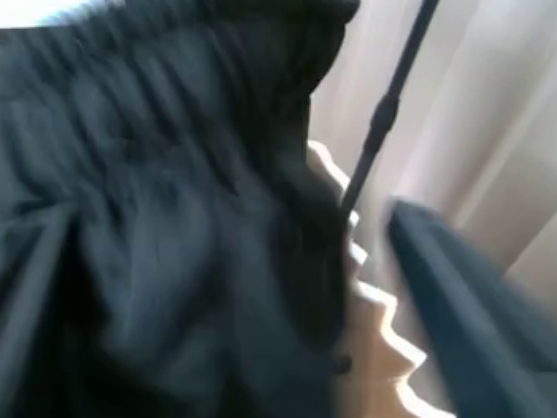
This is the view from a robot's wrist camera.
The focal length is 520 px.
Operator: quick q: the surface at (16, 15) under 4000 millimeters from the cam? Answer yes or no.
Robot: yes
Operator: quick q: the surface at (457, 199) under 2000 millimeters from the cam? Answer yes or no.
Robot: yes
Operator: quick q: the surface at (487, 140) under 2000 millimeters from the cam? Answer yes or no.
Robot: yes
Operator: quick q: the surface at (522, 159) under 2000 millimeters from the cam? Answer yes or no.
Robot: yes
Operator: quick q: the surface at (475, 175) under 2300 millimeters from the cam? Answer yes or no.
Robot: yes
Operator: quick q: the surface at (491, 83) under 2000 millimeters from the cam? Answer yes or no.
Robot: yes
